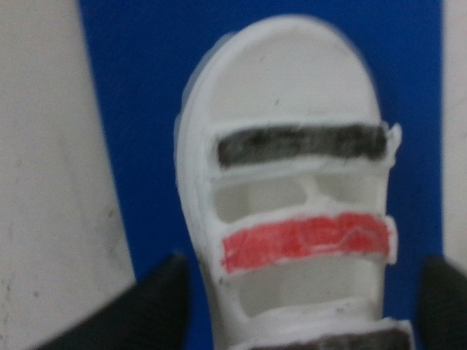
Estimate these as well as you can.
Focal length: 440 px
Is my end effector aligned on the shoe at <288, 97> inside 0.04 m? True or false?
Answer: false
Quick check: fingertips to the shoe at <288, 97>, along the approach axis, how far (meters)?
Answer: 0.017
